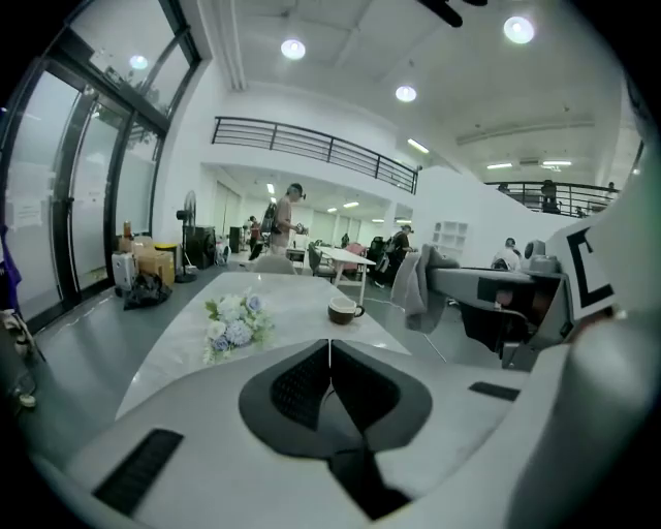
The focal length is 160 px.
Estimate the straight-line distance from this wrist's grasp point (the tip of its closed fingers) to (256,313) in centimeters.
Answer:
32.9

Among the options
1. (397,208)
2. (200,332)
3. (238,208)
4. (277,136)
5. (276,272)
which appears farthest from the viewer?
(238,208)

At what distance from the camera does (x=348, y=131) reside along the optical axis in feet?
11.032

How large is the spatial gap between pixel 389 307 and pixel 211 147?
16.758 ft

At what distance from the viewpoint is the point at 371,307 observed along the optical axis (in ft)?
7.779

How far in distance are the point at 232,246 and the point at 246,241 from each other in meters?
0.563

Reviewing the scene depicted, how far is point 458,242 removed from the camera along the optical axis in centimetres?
287.8

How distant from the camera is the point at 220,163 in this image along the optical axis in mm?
2822

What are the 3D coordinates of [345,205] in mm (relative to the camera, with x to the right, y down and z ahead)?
(561, -1975, 4967)

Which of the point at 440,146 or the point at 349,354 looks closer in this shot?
the point at 349,354

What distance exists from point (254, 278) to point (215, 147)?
158.96 inches

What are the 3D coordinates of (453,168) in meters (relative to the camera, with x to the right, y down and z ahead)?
(4.172, -3.195, 3.893)

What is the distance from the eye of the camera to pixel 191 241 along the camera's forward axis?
2359 mm

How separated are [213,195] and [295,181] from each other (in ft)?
7.700

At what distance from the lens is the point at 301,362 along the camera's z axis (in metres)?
0.075

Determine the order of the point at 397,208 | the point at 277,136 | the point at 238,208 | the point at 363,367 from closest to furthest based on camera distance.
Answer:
the point at 363,367 → the point at 277,136 → the point at 397,208 → the point at 238,208

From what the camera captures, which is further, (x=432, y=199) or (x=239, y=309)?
(x=432, y=199)

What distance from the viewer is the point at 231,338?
0.318 meters

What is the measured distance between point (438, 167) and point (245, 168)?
5.046 m

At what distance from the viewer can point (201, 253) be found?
2.488 metres

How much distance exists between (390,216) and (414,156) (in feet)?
7.444

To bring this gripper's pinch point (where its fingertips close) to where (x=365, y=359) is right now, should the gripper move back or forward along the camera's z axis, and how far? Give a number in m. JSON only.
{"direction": "back", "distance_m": 0.031}

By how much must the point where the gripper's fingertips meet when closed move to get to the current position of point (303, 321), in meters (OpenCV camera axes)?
(-0.093, 0.138, 0.393)

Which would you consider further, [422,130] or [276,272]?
[422,130]

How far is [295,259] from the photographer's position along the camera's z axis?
13.923 feet

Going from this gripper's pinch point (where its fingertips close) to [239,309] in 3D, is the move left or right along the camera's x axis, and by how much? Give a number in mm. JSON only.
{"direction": "left", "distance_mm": 234}

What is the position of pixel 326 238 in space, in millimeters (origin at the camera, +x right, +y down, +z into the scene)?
(-58, -967, 5621)
